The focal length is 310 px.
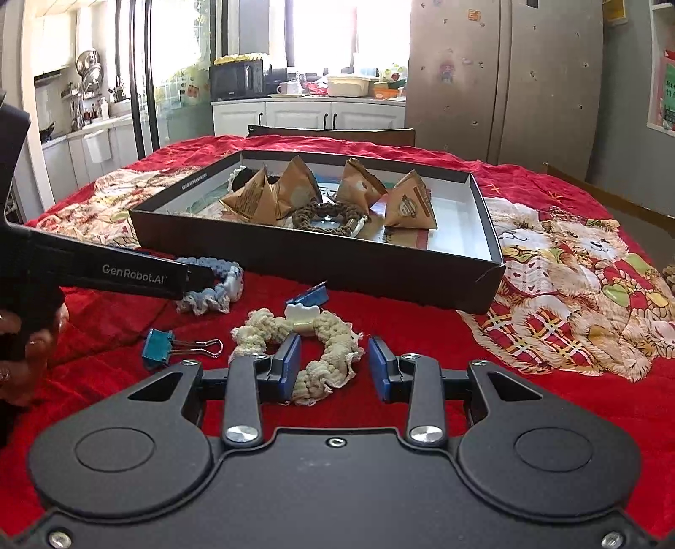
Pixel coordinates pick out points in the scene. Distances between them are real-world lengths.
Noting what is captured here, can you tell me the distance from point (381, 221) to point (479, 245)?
9.6 cm

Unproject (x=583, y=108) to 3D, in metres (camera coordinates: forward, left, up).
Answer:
(0.921, -1.087, 0.690)

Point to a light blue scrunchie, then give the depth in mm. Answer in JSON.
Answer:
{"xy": [215, 292], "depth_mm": 198}

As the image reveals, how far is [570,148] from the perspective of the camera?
1038 millimetres

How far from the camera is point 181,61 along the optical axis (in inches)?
64.11

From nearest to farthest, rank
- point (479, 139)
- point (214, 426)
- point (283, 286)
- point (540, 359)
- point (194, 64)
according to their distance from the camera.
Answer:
point (214, 426)
point (540, 359)
point (283, 286)
point (479, 139)
point (194, 64)

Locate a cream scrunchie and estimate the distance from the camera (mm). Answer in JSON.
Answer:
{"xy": [328, 353], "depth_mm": 155}

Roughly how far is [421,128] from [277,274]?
1.271m

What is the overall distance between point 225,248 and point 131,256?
103 millimetres

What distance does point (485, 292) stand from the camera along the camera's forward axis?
190 millimetres

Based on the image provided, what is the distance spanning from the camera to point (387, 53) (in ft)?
5.739

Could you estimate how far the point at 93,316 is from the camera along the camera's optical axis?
0.609ft

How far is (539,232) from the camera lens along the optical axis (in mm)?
309

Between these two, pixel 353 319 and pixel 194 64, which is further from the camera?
pixel 194 64

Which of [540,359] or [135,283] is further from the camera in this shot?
[540,359]

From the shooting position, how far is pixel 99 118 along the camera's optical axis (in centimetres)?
250.6

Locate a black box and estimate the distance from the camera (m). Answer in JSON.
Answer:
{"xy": [321, 270], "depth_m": 0.218}

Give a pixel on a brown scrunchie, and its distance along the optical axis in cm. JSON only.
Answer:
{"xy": [325, 216], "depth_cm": 29.0}

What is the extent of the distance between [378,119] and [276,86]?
77.3cm

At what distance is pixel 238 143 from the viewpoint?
0.591 meters

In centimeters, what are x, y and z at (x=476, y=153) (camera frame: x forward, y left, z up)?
(122.7, -61.9, 49.5)
